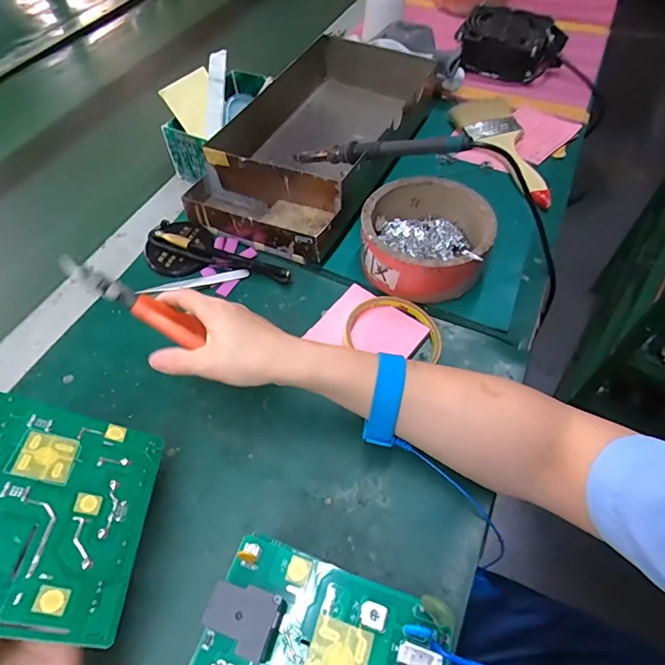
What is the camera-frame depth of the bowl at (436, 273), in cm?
43.8
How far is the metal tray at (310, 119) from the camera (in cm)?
53.1
